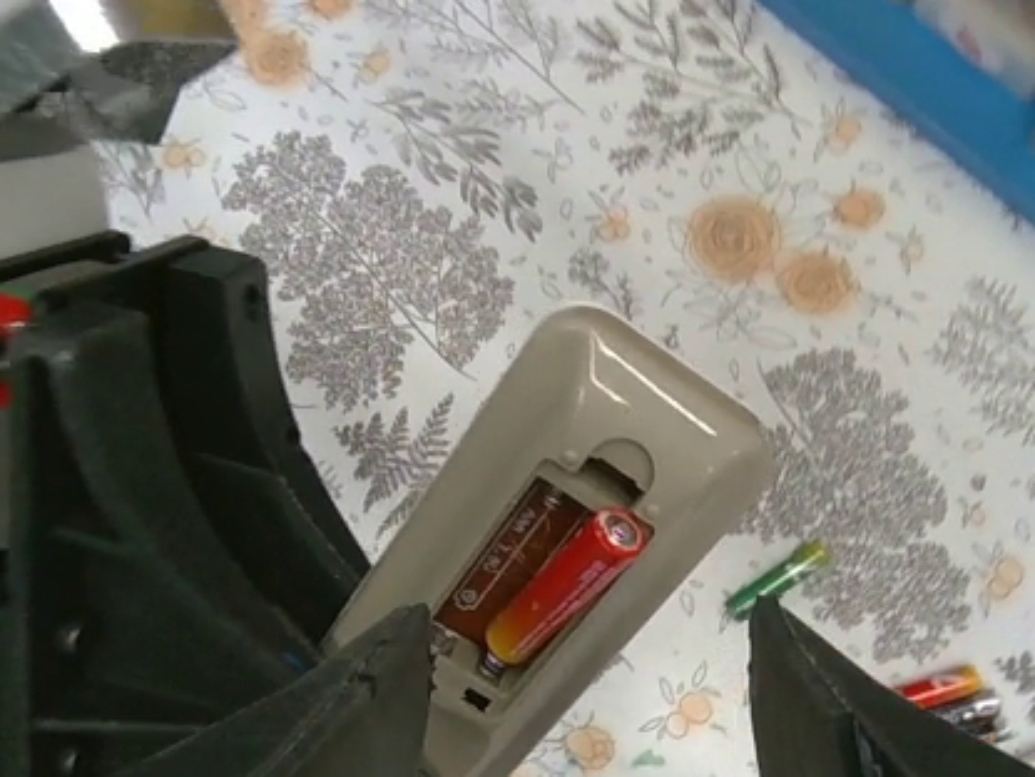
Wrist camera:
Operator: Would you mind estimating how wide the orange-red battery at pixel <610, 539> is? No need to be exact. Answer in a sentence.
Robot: The width of the orange-red battery at pixel <610, 539> is 11 millimetres.
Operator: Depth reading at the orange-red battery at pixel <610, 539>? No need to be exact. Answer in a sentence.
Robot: Along the camera's viewing axis, the orange-red battery at pixel <610, 539> is 167 millimetres out.
